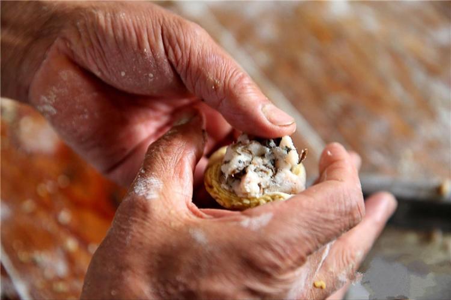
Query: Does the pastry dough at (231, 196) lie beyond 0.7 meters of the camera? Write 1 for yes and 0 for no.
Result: 0
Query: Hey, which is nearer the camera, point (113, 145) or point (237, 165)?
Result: point (237, 165)
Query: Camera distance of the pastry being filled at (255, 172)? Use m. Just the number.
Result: 0.282
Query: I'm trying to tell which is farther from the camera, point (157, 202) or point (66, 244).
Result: point (66, 244)
